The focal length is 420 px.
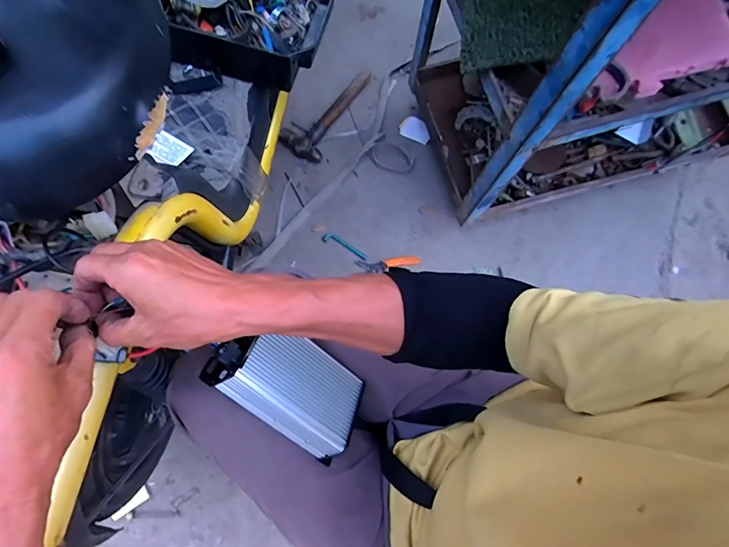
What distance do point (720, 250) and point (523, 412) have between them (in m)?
0.951

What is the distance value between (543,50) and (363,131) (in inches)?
19.01

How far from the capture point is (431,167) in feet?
3.404

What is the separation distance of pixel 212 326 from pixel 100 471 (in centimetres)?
42.8

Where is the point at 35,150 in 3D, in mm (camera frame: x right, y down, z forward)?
(-223, -84, 265)

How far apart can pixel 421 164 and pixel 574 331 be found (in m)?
0.792

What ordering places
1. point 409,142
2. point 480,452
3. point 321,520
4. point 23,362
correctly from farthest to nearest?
point 409,142, point 321,520, point 480,452, point 23,362

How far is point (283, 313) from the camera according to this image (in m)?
0.322

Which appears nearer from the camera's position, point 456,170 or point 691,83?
point 691,83

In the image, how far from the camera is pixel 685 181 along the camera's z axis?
1098 millimetres

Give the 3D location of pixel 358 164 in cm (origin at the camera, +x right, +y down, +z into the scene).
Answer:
(-1.9, -26.7, 103.4)

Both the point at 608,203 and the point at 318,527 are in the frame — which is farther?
the point at 608,203

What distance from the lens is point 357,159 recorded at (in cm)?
103.6

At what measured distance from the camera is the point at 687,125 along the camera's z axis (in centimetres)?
103.8

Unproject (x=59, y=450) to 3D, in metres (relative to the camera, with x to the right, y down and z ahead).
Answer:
(-0.194, 0.113, 0.250)

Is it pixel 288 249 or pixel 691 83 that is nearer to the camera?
pixel 691 83

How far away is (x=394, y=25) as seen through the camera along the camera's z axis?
1.115m

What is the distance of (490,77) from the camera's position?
0.662 meters

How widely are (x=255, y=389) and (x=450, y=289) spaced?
0.701 ft

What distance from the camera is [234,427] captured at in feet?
1.486

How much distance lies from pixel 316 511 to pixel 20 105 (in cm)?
46.1

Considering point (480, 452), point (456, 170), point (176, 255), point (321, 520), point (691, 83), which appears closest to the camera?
point (176, 255)

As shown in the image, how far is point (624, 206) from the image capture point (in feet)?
3.574
